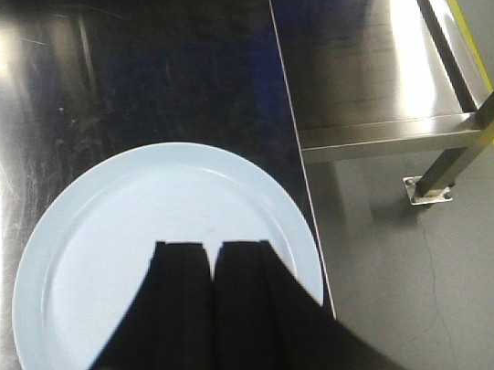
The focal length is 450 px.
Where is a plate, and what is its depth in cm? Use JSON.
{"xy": [172, 193], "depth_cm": 32.0}
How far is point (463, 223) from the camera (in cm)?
104.0
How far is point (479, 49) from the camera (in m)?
1.268
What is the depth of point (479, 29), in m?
1.305
